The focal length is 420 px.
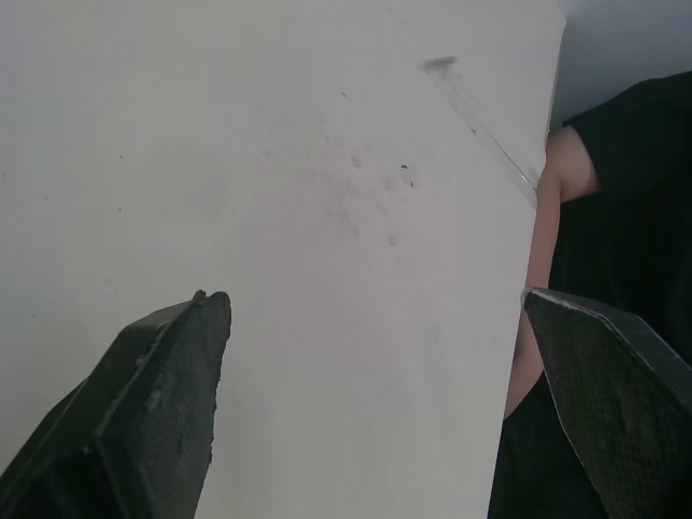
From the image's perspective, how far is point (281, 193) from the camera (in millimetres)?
193

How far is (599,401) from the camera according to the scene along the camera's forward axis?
7.2 centimetres

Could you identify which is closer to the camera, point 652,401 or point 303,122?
point 652,401

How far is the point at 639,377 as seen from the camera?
6.3cm

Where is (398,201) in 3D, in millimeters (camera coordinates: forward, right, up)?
(241, 29, 35)

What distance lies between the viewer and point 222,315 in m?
0.099

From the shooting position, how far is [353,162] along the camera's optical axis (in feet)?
0.747

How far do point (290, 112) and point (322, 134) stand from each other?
2.0 centimetres

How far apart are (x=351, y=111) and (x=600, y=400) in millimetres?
205

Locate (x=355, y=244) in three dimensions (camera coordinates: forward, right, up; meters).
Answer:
(0.210, 0.004, 0.009)

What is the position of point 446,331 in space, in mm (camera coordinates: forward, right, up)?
(229, 53, -37)

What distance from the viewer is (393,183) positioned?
0.797 feet

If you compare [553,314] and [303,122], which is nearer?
[553,314]

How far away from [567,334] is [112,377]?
0.080m

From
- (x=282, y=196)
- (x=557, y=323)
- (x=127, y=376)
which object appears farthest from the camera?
(x=282, y=196)

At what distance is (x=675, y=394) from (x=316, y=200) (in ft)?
0.541

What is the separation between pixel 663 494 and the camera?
5.9 centimetres

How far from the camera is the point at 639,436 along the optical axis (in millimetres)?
63

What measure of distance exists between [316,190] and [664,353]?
162 millimetres

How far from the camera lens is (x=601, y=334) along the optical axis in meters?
0.072

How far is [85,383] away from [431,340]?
0.181 meters

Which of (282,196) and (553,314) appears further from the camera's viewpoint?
(282,196)

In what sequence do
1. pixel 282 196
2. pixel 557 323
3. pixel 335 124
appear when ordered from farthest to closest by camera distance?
pixel 335 124 → pixel 282 196 → pixel 557 323
